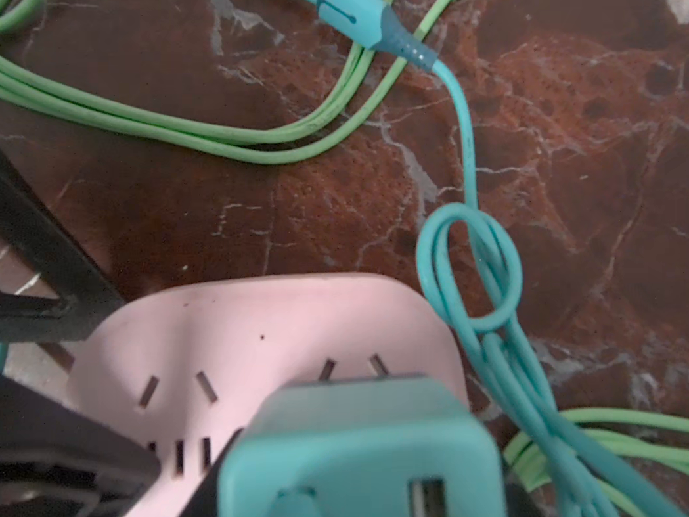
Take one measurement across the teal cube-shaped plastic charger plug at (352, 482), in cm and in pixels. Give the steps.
True size ≈ 3.9 cm
Opposite edges: (219, 482), (502, 482)
Size in pixels = 502 − 219 = 283 px
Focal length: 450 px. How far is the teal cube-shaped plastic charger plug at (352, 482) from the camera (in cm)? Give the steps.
Depth = focal length × true size / size in pixels = 450 × 3.9 / 283 = 6.2 cm
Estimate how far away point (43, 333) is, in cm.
12.4
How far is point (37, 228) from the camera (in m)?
0.110
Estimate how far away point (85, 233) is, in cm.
13.9
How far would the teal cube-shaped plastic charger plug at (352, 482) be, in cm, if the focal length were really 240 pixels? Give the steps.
Depth = focal length × true size / size in pixels = 240 × 3.9 / 283 = 3.3 cm
